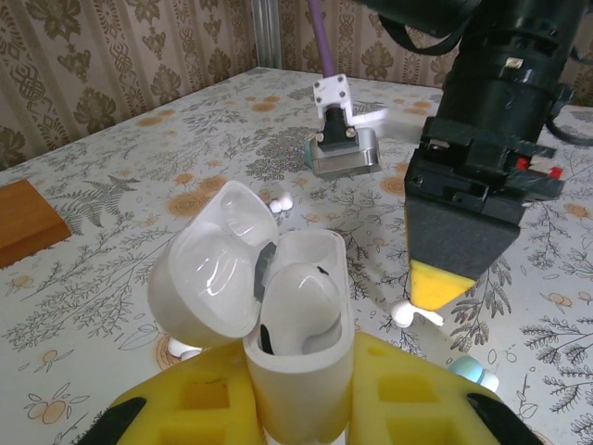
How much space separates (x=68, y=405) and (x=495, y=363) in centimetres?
25.3

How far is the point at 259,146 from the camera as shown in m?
0.473

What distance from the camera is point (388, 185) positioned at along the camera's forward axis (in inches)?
15.07

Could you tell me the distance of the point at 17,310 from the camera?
0.266 m

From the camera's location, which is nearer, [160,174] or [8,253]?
[8,253]

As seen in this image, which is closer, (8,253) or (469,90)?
(469,90)

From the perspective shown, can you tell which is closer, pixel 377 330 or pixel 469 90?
pixel 469 90

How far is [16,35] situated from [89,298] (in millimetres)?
384

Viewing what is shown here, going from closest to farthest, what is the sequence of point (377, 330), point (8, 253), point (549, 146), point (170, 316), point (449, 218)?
point (170, 316), point (449, 218), point (377, 330), point (8, 253), point (549, 146)

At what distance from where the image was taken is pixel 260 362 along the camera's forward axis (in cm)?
6.2

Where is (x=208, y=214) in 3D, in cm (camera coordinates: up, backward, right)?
(0.2, -8.2, -2.1)

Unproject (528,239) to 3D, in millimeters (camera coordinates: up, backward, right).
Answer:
(-14, -304, 194)

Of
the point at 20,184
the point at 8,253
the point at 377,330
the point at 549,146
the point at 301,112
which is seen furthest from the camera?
the point at 301,112

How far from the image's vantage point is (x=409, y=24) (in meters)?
0.192

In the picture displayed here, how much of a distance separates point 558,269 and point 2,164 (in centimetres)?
62.5

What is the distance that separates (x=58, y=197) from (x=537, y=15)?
44.7 cm

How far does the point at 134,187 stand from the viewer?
1.319 feet

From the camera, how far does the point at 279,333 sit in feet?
0.219

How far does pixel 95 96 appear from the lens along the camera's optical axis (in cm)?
54.1

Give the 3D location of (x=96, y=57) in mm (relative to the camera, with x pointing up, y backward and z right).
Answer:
(244, -527, -300)

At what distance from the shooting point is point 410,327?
239 mm

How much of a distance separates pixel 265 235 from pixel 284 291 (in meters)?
0.033

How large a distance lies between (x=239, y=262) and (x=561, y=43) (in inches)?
8.08
